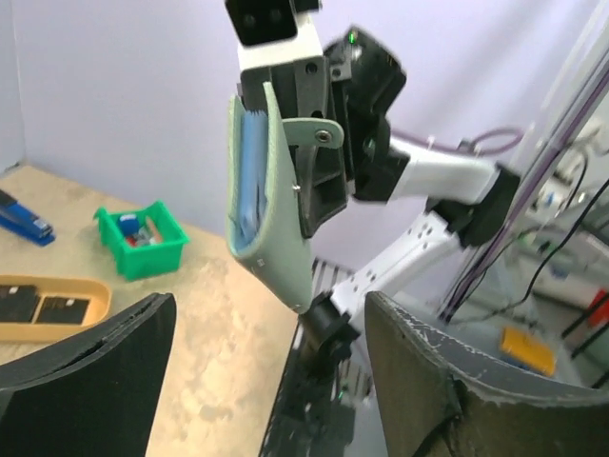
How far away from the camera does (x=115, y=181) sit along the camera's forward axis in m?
0.924

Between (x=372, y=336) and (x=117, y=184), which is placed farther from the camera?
(x=117, y=184)

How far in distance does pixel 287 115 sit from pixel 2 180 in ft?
2.810

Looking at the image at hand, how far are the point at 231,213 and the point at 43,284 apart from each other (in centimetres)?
62.4

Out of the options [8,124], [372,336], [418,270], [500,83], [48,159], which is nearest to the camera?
[372,336]

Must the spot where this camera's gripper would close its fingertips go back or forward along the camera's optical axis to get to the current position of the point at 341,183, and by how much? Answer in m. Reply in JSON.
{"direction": "forward", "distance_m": 0.130}

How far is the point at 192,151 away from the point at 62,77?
1.025 feet

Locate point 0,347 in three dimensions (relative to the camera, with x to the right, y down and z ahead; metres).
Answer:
(-0.426, 0.167, 0.550)

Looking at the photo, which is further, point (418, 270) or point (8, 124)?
point (8, 124)

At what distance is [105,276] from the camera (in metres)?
0.717

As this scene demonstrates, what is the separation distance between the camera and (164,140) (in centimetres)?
84.9

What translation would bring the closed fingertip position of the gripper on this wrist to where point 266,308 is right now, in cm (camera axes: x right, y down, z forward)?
(-5.9, 12.7, 62.9)

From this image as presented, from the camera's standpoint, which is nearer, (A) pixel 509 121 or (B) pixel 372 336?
(B) pixel 372 336

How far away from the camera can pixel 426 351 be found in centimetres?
9.0

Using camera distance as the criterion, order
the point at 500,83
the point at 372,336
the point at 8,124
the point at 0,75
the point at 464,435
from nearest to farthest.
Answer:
the point at 464,435
the point at 372,336
the point at 500,83
the point at 0,75
the point at 8,124

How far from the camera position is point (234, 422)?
57.3 cm

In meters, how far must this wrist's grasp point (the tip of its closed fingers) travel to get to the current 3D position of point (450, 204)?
0.469

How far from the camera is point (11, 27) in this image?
2.607 feet

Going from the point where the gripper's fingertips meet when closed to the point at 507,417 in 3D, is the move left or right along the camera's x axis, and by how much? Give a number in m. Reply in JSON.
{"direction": "right", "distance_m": 0.040}

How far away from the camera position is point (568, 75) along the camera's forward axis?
0.727 metres

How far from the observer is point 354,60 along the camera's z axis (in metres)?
0.335

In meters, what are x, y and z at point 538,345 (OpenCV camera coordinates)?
(0.500, 0.250, 0.885)

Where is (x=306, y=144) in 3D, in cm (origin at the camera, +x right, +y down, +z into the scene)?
(0.1, -4.8, 23.6)

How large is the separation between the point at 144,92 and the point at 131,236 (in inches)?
11.35

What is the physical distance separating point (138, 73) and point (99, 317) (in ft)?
1.546

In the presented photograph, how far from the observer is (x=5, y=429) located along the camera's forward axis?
0.185 ft

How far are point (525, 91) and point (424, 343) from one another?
0.799m
